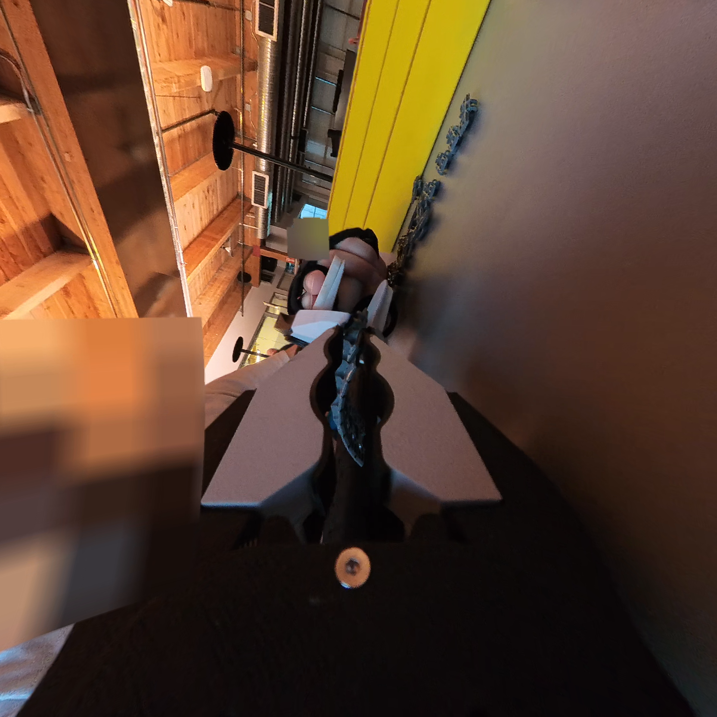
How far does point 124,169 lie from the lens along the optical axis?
111.35 inches

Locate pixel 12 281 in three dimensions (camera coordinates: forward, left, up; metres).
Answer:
(2.593, 2.980, 0.662)

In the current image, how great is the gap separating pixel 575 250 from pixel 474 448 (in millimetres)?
73

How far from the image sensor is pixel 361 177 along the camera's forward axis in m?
0.365

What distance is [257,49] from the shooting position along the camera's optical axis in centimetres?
495.3

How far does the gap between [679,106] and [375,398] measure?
0.112m

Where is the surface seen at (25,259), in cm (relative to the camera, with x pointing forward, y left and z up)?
(268.5, 297.2, 88.2)

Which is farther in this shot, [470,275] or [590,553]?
[470,275]

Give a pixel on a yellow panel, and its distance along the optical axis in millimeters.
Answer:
(388, 116), 321 millimeters

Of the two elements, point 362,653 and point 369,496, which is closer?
point 362,653

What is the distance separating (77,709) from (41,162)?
3903 mm

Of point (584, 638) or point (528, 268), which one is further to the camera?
point (528, 268)

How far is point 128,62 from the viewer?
250.0cm

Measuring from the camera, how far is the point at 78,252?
10.069ft

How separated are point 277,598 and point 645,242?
0.362ft

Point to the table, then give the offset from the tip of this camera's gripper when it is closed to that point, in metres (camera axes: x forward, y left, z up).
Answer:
(582, 310), offset (-0.065, -0.067, 0.001)

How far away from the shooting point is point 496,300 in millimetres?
135

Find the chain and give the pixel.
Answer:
[342, 390]

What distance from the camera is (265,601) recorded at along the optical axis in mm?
46

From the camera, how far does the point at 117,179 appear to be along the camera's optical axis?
9.202 ft
